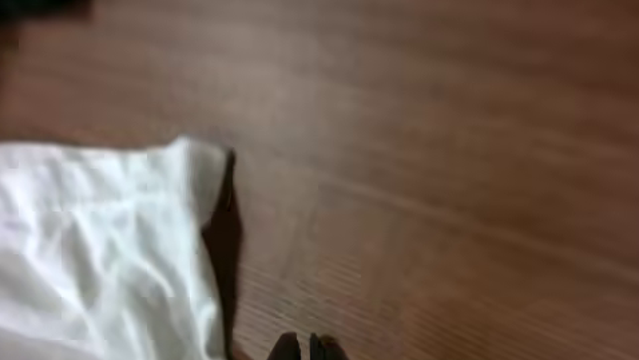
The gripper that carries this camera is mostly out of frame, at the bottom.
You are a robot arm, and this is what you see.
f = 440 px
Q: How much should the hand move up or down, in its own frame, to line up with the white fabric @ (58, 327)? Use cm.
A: Go 4.8 centimeters down.
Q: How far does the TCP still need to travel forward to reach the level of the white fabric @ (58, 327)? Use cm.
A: 6.2 centimeters or so.
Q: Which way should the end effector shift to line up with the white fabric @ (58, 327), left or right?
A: For the white fabric @ (58, 327), it's left.
